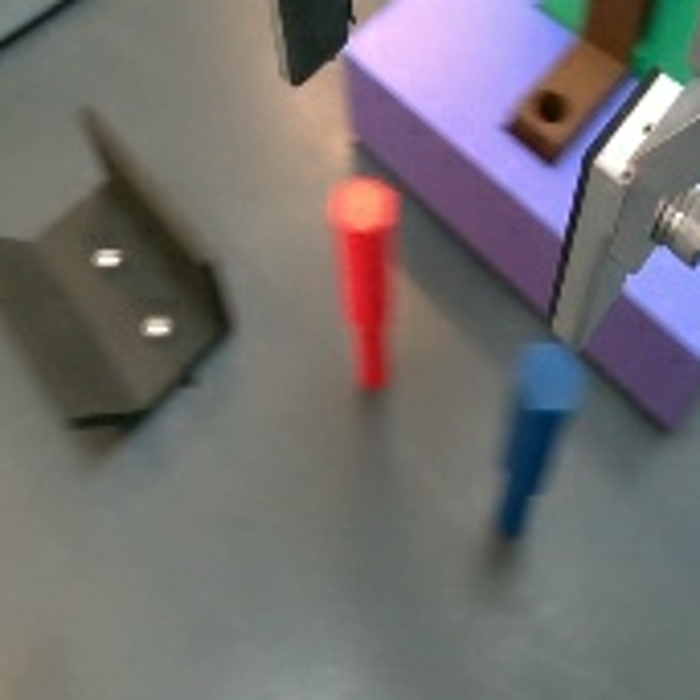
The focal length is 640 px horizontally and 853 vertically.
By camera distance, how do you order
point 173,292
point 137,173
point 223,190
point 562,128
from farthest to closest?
point 223,190, point 173,292, point 137,173, point 562,128

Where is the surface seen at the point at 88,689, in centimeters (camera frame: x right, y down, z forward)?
(-11.1, 10.8, 28.6)

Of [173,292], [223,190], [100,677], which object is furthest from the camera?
[223,190]

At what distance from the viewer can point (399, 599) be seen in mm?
289

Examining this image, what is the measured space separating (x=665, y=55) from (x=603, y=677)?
0.763ft

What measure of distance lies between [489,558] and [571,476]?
0.05 metres

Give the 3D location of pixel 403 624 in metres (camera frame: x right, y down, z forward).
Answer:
(0.024, 0.090, 0.285)

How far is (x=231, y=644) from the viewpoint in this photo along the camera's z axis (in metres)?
0.29

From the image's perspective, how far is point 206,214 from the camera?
0.39m

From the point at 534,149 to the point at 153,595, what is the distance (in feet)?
0.80

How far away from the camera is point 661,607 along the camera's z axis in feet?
0.91

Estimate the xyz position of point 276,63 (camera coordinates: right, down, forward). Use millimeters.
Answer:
(-51, -150, 440)

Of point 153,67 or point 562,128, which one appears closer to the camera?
point 562,128

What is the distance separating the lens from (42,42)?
46.8 cm

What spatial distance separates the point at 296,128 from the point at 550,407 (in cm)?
25.7

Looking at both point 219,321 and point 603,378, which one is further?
point 219,321

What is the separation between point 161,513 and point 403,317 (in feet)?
0.47

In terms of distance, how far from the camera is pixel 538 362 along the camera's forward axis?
21.7 centimetres

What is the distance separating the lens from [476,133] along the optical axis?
32.6 centimetres

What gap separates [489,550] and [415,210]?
15.8 centimetres

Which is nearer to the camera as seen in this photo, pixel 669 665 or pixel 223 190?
pixel 669 665

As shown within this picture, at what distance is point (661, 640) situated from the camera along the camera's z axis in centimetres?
27.2

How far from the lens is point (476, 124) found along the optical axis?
328 mm
